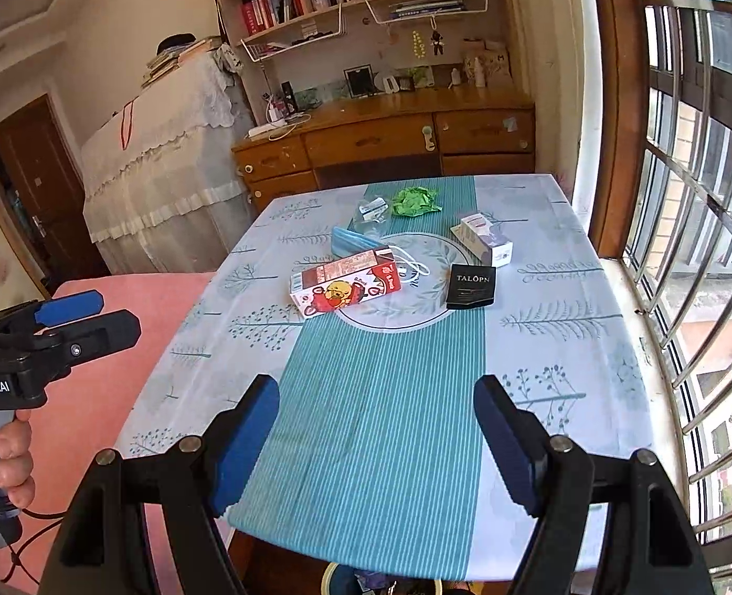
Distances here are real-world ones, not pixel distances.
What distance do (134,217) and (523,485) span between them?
6.588 ft

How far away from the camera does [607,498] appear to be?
0.055m

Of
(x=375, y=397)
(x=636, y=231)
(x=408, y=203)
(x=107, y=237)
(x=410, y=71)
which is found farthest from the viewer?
(x=107, y=237)

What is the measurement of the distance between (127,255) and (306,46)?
163.8cm

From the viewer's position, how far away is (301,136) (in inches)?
42.89

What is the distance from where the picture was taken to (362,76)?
124.1 cm

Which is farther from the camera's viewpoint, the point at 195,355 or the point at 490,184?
the point at 490,184

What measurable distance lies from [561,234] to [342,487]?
45.7cm

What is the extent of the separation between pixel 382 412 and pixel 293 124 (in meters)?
1.196

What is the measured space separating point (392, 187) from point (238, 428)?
2.095 feet

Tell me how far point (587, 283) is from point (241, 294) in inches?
20.53

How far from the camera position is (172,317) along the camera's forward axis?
0.745m

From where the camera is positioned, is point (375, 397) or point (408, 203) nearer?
point (375, 397)

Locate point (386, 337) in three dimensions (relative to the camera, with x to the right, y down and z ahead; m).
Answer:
(0.024, 0.047, 0.377)

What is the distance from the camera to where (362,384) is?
33.9 cm

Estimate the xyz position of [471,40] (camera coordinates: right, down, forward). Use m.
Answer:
(0.443, -1.096, 0.996)

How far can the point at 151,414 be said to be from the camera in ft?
1.195

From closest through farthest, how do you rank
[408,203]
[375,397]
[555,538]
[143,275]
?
[555,538], [375,397], [408,203], [143,275]

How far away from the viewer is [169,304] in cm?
79.4

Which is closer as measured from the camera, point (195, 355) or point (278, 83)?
point (195, 355)

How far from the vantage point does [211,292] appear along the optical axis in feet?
1.769

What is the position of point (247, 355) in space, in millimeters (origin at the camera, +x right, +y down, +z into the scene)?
(-158, 78, 407)

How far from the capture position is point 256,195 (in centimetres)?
133.4
